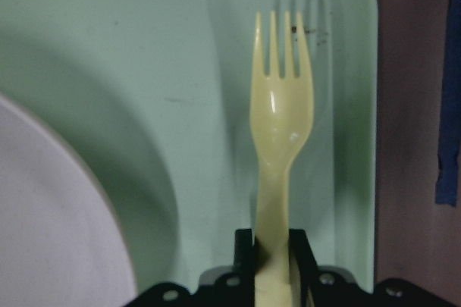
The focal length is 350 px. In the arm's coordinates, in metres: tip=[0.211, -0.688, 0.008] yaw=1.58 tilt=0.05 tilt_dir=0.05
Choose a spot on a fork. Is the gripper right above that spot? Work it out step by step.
Fork: at (282, 96)
Where the gripper would land: (270, 251)
Gap right in the image ≈ 0.005 m
Gap up in the image ≈ 0.071 m
Image right, in the arm's axes = (cos(yaw), sin(yaw)) = (cos(1.58), sin(1.58)) = (-0.009, 1.000)
Image up, in the arm's axes = (-sin(yaw), cos(yaw)) = (-1.000, -0.009)
Move = gap right · image right + gap up · image up = 0.005 · (-0.009, 1.000) + 0.071 · (-1.000, -0.009) = (-0.071, 0.004) m
Goal = tip + move = (0.211, -0.688) + (-0.071, 0.004) = (0.140, -0.684) m
Length of the move = √((-0.071)² + 0.004²) = 0.071 m
Lined up (within 0.02 m)? 0.071 ≥ 0.02, so no
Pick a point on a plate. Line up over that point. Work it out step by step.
Plate: at (64, 253)
Where the gripper would land: (270, 251)
Gap right in the image ≈ -0.099 m
Gap up in the image ≈ -0.004 m
Image right, in the arm's axes = (cos(yaw), sin(yaw)) = (cos(1.58), sin(1.58)) = (-0.009, 1.000)
Image up, in the arm's axes = (-sin(yaw), cos(yaw)) = (-1.000, -0.009)
Move = gap right · image right + gap up · image up = -0.099 · (-0.009, 1.000) + (-0.004) · (-1.000, -0.009) = (0.005, -0.099) m
Goal = tip + move = (0.211, -0.688) + (0.005, -0.099) = (0.216, -0.787) m
Length of the move = √(0.005² + (-0.099)²) = 0.099 m
Lined up already (within 0.02 m)? 0.099 ≥ 0.02, so no
